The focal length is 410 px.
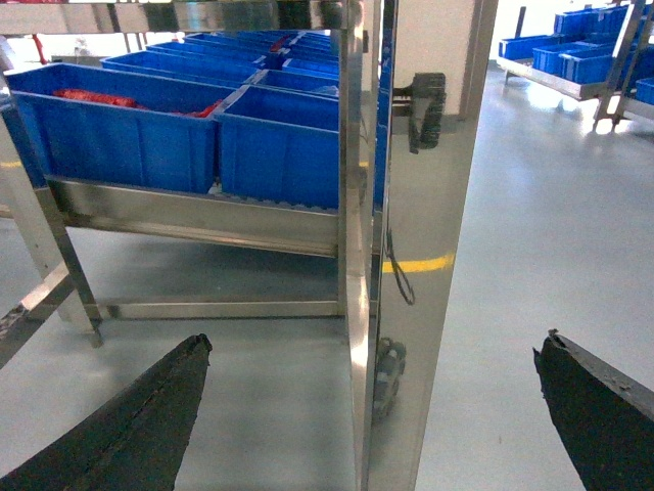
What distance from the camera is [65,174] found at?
87.0 centimetres

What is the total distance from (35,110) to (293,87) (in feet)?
2.749

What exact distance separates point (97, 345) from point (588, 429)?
102.9cm

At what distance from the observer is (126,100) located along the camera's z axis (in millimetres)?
1065

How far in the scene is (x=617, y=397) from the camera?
74mm

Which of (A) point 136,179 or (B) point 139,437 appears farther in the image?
(A) point 136,179

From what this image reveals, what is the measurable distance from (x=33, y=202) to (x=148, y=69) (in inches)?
29.53

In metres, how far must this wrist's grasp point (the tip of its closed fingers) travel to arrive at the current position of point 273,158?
0.804

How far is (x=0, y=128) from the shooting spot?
2.157 feet

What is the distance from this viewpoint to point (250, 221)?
88.5 centimetres

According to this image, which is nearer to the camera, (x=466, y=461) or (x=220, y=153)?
(x=466, y=461)

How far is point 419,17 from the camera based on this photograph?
0.145 m

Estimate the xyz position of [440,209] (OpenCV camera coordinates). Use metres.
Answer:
(0.049, -0.021, 0.187)

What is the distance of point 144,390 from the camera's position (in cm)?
8.0

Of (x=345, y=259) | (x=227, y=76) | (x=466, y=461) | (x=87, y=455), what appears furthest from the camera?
(x=227, y=76)

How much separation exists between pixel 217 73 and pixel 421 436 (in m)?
1.489

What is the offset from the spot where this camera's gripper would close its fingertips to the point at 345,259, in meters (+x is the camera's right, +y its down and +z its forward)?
(0.015, -0.012, 0.713)

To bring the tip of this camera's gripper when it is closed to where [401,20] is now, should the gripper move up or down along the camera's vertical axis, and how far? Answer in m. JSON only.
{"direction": "up", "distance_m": 0.107}

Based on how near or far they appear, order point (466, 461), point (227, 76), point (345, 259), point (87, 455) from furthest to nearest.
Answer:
point (227, 76), point (345, 259), point (466, 461), point (87, 455)

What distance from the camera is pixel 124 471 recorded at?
7.1 centimetres

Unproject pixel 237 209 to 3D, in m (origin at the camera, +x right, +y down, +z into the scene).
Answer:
(-0.205, -0.096, 0.869)

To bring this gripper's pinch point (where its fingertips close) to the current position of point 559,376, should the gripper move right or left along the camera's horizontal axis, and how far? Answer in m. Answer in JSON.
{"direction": "right", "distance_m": 0.041}

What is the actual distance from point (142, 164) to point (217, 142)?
161 mm

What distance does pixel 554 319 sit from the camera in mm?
1008

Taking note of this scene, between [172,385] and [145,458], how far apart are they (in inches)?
0.55

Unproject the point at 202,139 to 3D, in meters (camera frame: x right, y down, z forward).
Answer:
(-0.266, -0.233, 0.829)
